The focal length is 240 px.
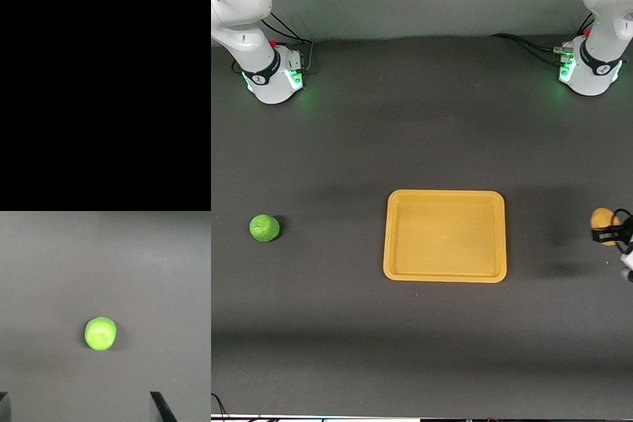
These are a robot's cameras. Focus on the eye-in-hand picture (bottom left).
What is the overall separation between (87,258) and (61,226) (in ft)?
0.31

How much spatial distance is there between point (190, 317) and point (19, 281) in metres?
0.42

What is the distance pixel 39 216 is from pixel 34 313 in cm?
22.9

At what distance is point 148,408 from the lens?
2.031 feet

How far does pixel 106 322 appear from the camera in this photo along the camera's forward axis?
1.725 feet

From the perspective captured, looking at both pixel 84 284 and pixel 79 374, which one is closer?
pixel 84 284

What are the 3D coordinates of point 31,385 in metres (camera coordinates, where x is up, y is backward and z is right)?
(-0.182, -0.602, -0.193)

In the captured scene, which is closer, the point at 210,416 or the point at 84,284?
the point at 84,284

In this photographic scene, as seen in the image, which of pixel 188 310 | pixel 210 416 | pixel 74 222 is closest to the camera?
pixel 74 222

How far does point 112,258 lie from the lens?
554mm

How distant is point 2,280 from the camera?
1.822 feet

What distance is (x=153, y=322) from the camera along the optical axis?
22.88 inches

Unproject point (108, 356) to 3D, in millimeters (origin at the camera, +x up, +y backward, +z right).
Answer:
(-102, -593, 6)

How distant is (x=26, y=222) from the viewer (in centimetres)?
53.6

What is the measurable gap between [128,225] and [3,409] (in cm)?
49.9

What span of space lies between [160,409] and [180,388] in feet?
1.73

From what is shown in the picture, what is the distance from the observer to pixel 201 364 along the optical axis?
60.2 centimetres

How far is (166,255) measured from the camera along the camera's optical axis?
1.825ft

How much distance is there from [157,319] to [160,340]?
2.20 inches

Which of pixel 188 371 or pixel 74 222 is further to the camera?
pixel 188 371

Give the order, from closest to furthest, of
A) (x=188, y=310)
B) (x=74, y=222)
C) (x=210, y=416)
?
1. (x=74, y=222)
2. (x=188, y=310)
3. (x=210, y=416)

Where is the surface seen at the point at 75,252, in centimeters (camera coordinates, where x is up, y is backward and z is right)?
(15.1, -54.9, -7.1)

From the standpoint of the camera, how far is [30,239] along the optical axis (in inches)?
21.34
